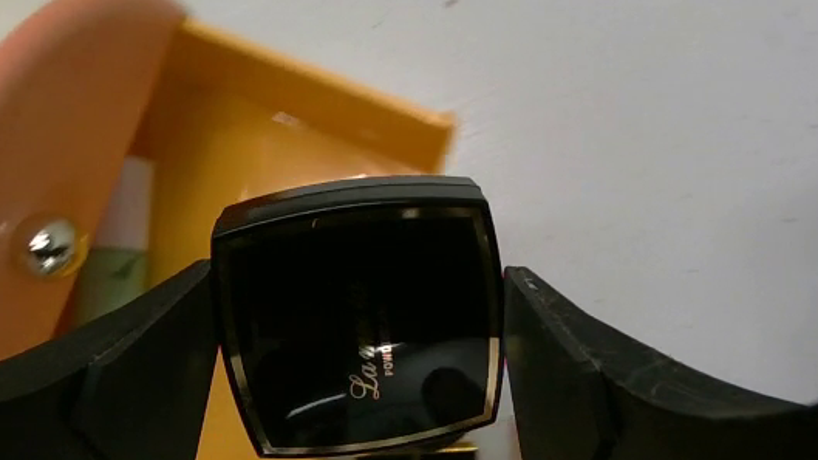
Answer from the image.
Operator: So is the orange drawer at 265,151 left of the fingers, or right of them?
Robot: left
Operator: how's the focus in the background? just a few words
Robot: soft and a bit blurry
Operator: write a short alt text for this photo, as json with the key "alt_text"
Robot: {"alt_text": "a shiny black case with a gold border in front of an orange plastic object and a pale surface"}
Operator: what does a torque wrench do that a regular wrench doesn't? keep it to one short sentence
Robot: it lets you tighten a bolt to a specific torque.
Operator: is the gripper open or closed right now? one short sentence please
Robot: it's partly closed, with its two dark fingers on either side of the black case.
